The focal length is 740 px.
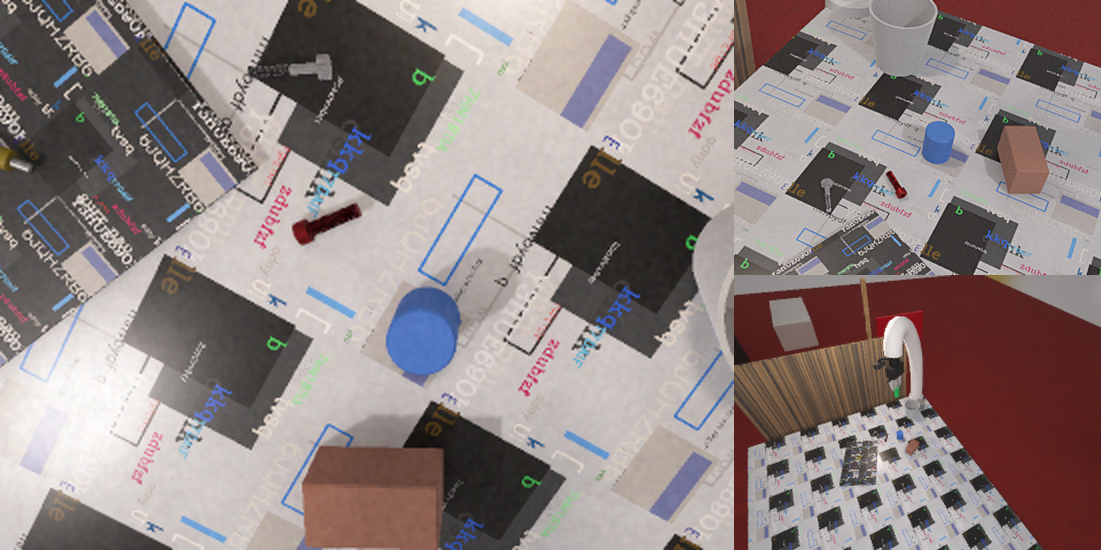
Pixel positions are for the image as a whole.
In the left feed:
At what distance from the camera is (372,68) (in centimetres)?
36.9

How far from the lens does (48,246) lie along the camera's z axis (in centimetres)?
41.2

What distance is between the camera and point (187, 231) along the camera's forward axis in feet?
1.34

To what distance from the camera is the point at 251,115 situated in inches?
15.18

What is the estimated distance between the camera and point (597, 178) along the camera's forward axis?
36.4 centimetres

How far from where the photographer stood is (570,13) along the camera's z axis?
0.35 m

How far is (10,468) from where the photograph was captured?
46.3cm

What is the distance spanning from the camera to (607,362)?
38.7cm

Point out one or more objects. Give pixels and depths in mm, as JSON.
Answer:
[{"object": "cylinder", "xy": [424, 331], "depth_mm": 358}, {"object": "block", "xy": [375, 498], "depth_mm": 384}, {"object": "bolt", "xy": [323, 225], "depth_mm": 385}]
